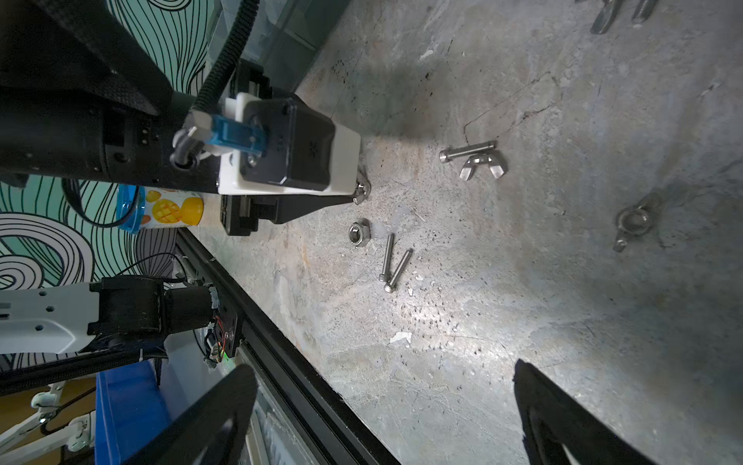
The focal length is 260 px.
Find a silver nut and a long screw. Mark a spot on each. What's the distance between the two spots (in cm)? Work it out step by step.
Silver nut: pixel (360, 233), depth ≈ 23.4 cm
Long screw: pixel (390, 285), depth ≈ 20.6 cm
Offset across the image ≈ 4.6 cm
Depth offset = 23.4 - 20.6 = 2.8 cm
Distance = sqrt(offset across the image^2 + depth offset^2) = sqrt(4.6^2 + 2.8^2) = 5.4 cm
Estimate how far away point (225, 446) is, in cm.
8.3
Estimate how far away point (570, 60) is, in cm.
14.1
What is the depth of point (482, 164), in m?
0.161
